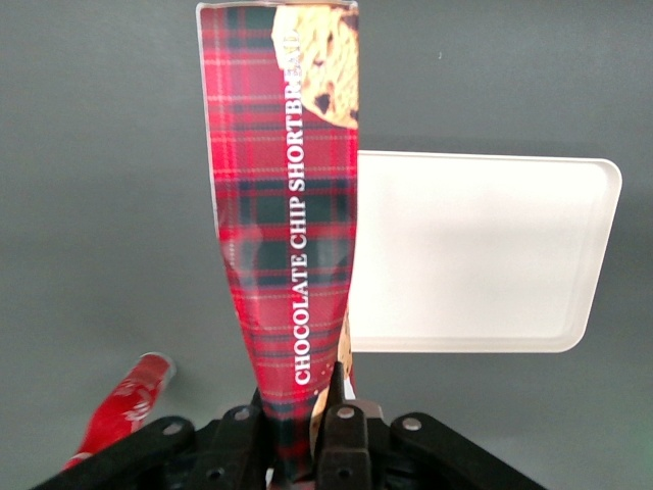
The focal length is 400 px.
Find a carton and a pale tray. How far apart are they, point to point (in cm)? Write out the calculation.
Carton: pixel (287, 204), depth ≈ 9.9 cm
Pale tray: pixel (479, 256), depth ≈ 52.2 cm
Offset in the image plane ≈ 20.9 cm
Depth offset = 52.2 − 9.9 = 42.3 cm
Straight-line distance = √(offset in the image plane² + depth offset²) = √(20.9² + 42.3²) = 47.2 cm
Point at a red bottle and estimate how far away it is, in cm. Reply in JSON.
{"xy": [128, 403], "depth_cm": 44.1}
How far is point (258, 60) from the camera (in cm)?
8.8
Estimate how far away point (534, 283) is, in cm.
53.5
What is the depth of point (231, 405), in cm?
57.9
